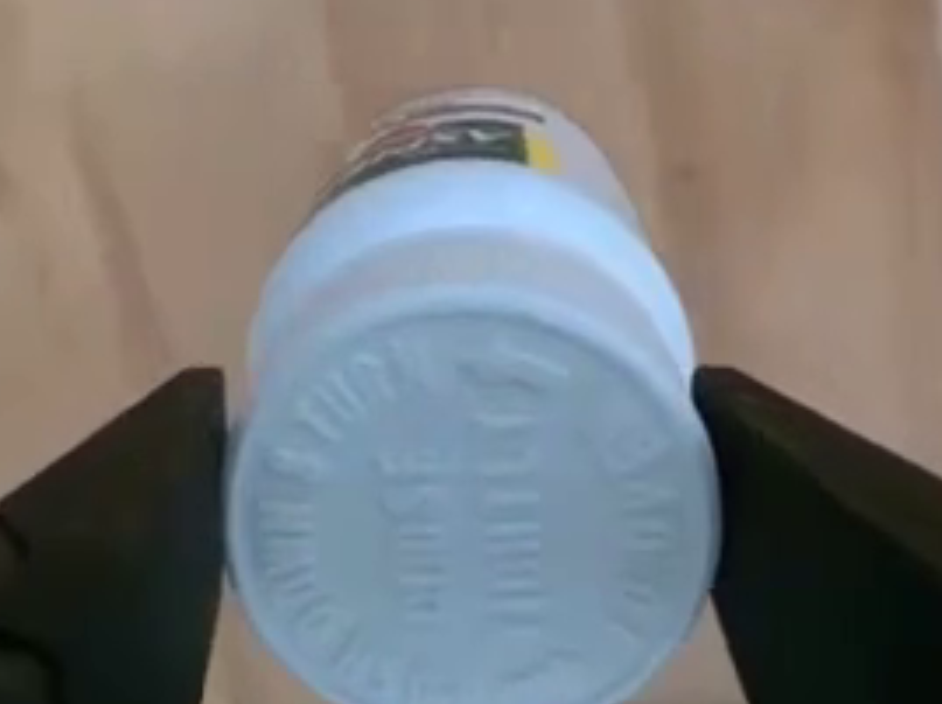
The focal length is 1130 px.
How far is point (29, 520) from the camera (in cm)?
7.3
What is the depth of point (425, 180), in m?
0.11
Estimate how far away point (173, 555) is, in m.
0.08
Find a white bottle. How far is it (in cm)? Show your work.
Location: (467, 506)
Edge pixels: (246, 416), (695, 416)
Size in the image = 695 − 246 = 449 px
True size ≈ 3.6 cm
Distance = focal length × true size ÷ size in the image = 1130 × 3.6 ÷ 449 = 9.1 cm
